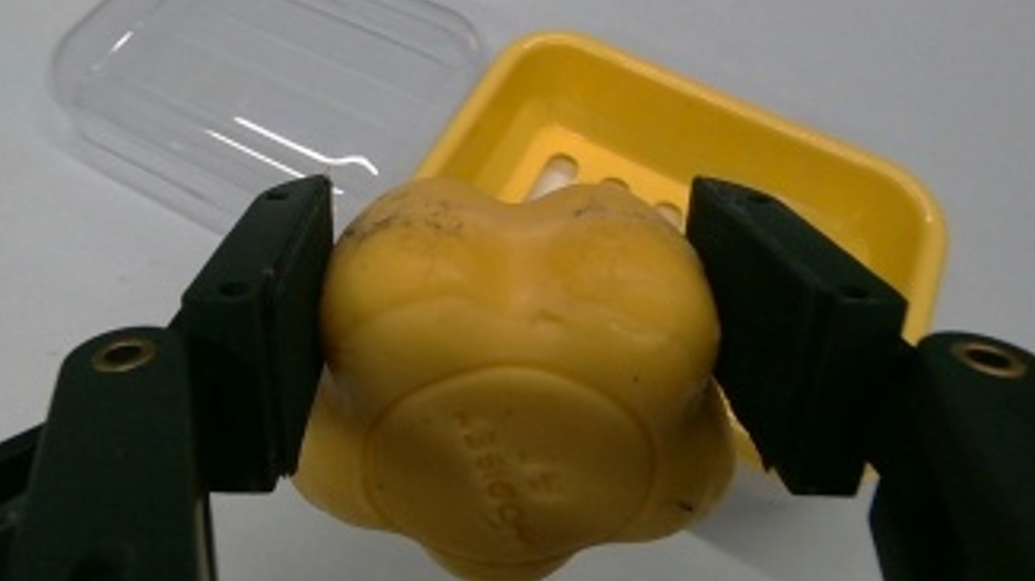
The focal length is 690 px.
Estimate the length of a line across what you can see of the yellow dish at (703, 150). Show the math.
True size: about 12.8 cm
Opposite edges: (475, 95), (945, 254)
Apparent size = sqrt((945 - 475)^2 + (254 - 95)^2) = 496 px
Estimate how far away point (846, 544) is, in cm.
17.3
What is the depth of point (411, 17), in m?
0.259
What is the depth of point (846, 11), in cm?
26.4
